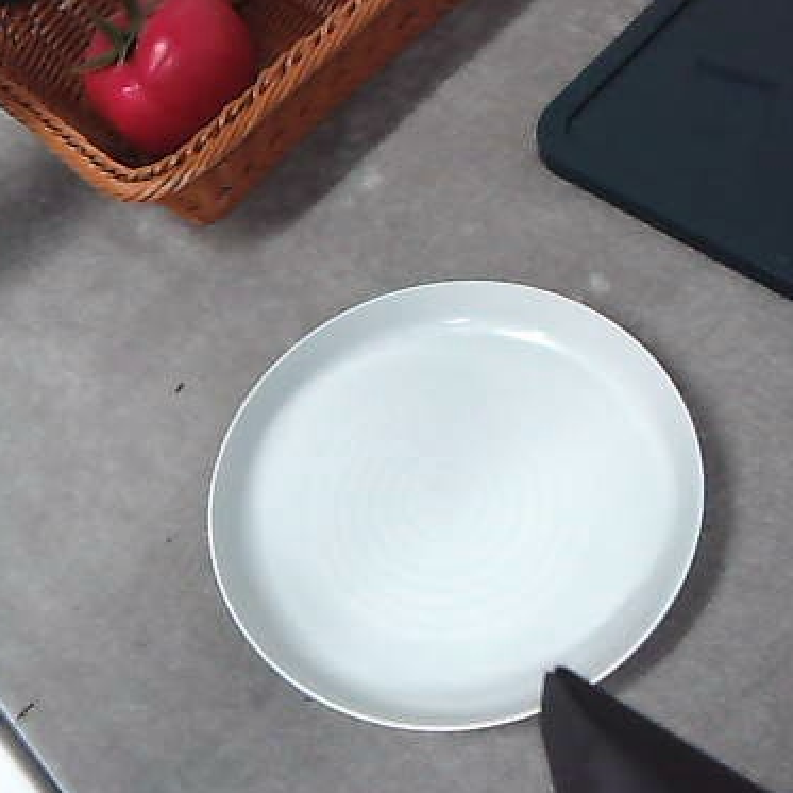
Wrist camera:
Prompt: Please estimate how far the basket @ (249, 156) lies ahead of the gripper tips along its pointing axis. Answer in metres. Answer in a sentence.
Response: Ignoring sideways offset, the basket @ (249, 156) is ahead of the fingertips along the tool axis by 0.377 metres.

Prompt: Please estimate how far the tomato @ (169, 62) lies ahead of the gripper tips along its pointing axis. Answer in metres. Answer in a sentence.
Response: Ignoring sideways offset, the tomato @ (169, 62) is ahead of the fingertips along the tool axis by 0.389 metres.

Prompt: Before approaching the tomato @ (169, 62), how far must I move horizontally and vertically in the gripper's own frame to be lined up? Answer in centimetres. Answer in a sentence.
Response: To center the tomato @ (169, 62) on the tool axis, the gripper moves 4.6 centimetres to the left and 8.8 centimetres up.

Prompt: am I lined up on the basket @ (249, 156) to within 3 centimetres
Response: no

